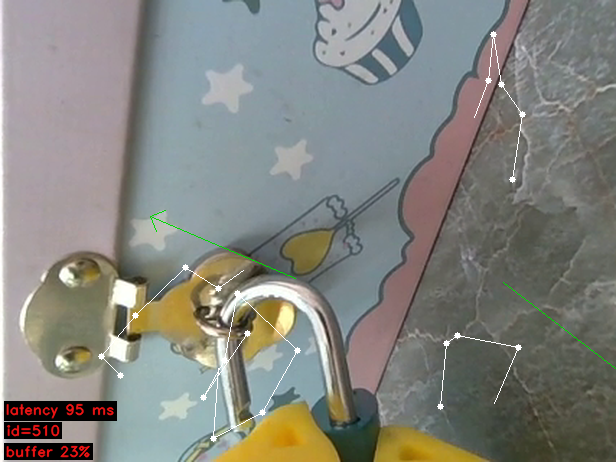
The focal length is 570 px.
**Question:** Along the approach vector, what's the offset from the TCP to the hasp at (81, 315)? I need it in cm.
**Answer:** 0.7 cm.

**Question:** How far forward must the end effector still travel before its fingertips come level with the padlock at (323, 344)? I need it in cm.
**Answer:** 0.6 cm.

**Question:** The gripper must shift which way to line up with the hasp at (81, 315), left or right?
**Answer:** Left.

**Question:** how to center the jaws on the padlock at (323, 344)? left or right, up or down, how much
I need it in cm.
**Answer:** 0.8 cm left, 1.7 cm up.

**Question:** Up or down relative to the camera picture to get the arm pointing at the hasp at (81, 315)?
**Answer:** Up.

